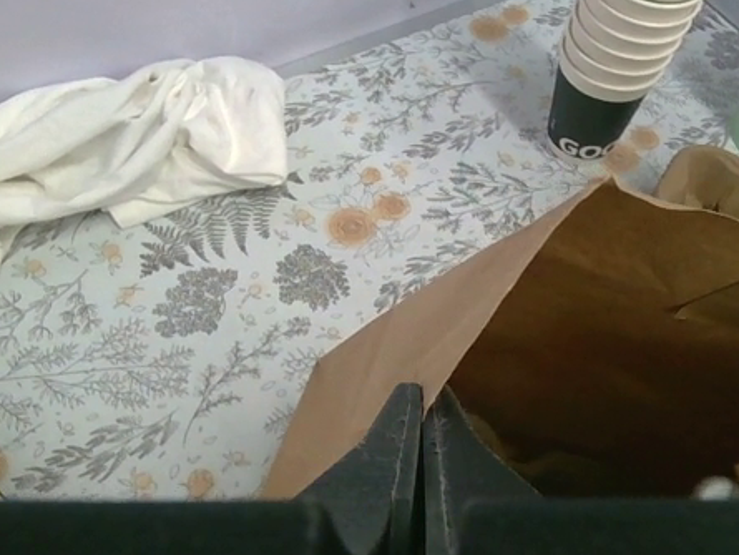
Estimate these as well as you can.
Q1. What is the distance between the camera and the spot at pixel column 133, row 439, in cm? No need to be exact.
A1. Roughly 51 cm

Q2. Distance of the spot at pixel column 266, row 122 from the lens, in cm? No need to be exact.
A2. Roughly 62 cm

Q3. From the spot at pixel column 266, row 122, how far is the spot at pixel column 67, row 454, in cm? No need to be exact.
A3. Roughly 30 cm

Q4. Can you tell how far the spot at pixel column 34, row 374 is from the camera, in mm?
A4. Roughly 536 mm

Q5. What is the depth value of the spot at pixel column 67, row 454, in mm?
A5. Roughly 506 mm

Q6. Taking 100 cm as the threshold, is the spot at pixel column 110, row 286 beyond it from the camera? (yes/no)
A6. No

